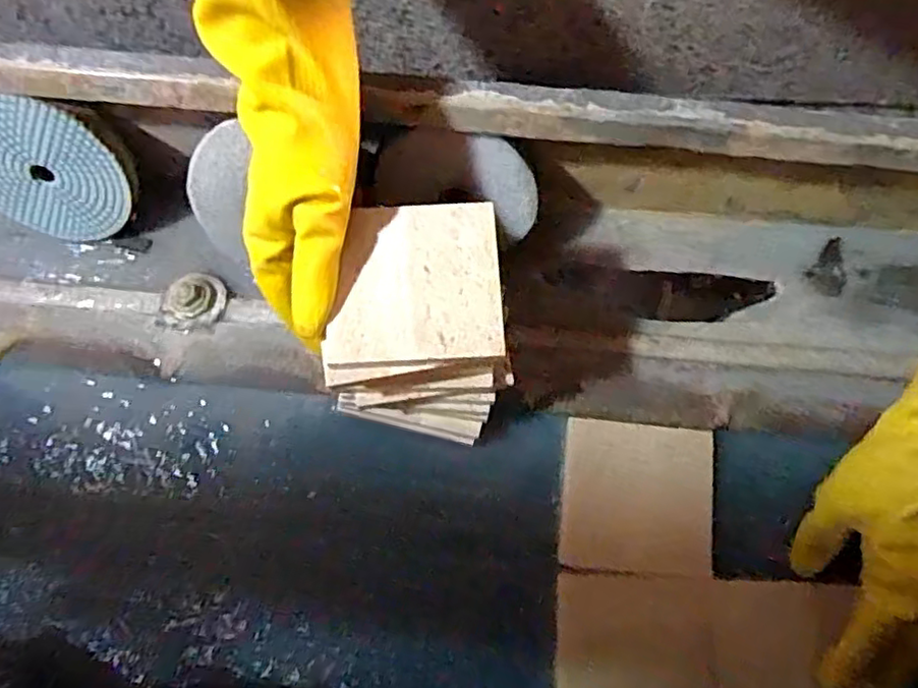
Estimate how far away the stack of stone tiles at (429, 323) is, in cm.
41.0
